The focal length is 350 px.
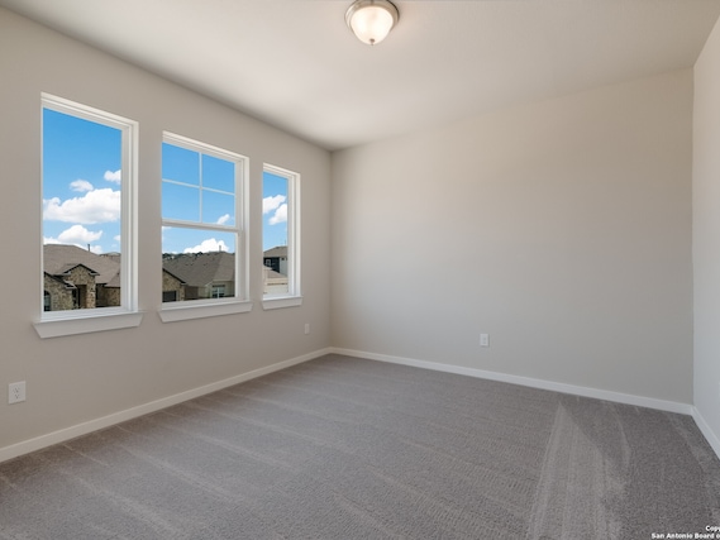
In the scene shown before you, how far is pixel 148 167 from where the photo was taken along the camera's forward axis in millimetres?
2715

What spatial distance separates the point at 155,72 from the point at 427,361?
11.9ft

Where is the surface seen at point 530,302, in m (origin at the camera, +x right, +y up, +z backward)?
(1.59, -0.31, -3.34)

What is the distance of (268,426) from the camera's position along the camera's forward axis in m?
2.46

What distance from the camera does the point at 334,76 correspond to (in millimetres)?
2800

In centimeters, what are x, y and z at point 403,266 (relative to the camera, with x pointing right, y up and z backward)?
(49, 4, -409)

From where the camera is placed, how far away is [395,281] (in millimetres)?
4144

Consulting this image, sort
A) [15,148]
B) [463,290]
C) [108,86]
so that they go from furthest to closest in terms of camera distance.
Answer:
[463,290]
[108,86]
[15,148]

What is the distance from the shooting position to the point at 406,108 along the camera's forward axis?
3.36 metres

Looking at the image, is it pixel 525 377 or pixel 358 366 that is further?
pixel 358 366

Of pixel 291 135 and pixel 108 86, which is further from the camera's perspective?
pixel 291 135

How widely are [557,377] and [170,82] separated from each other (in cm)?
416

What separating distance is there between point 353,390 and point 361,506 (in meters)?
1.55

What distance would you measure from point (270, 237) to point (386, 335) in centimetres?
176

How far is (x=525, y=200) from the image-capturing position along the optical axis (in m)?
3.35

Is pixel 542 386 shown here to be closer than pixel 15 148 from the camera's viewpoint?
No

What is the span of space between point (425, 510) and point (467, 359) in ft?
7.23

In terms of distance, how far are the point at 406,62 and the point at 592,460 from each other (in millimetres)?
2845

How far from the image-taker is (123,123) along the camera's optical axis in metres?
2.62

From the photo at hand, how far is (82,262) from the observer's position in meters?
2.45

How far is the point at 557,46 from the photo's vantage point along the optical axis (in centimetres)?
244

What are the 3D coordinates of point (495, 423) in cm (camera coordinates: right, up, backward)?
(97, -110, -256)

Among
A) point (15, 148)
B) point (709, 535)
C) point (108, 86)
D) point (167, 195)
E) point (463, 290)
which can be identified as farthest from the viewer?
point (463, 290)
